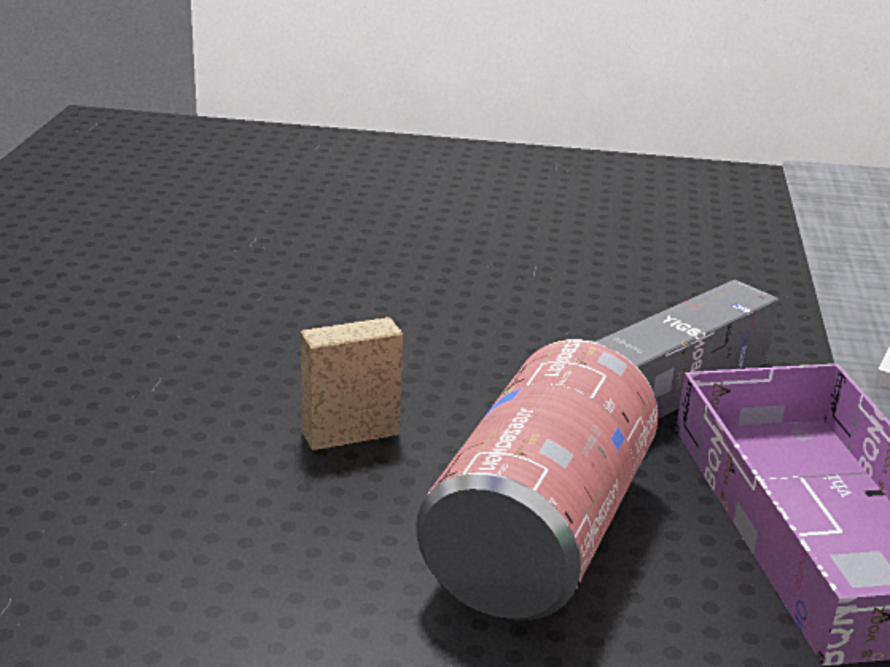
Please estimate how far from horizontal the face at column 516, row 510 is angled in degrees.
89
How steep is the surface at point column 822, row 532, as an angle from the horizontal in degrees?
0
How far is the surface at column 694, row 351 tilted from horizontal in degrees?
90
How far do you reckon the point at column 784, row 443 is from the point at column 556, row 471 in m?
0.181
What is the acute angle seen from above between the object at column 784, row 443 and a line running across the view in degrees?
79
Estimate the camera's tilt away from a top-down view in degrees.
61
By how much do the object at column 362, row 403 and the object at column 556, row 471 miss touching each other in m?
0.051
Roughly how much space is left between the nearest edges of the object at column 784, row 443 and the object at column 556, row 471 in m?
0.028
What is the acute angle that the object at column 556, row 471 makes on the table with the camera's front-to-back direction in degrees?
21
